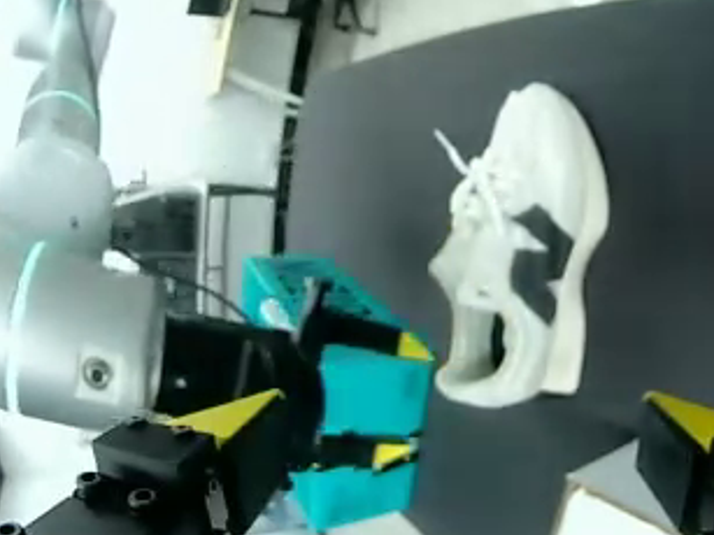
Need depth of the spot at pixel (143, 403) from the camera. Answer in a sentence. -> The spot at pixel (143, 403) is at a depth of 23.7 cm.
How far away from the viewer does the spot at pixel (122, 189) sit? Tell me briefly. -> The spot at pixel (122, 189) sits 265.2 cm from the camera.
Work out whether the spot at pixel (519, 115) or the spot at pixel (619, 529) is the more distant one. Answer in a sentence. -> Of the spot at pixel (519, 115) and the spot at pixel (619, 529), the more distant from the viewpoint is the spot at pixel (519, 115).
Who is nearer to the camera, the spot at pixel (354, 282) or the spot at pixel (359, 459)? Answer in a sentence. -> In the depth comparison of the spot at pixel (354, 282) and the spot at pixel (359, 459), the closer one is the spot at pixel (359, 459).
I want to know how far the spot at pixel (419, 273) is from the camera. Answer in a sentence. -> In this image, the depth of the spot at pixel (419, 273) is roughly 64.6 cm.
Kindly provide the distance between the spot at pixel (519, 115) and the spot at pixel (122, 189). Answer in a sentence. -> The estimated distance from the spot at pixel (122, 189) to the spot at pixel (519, 115) is 275.5 cm.
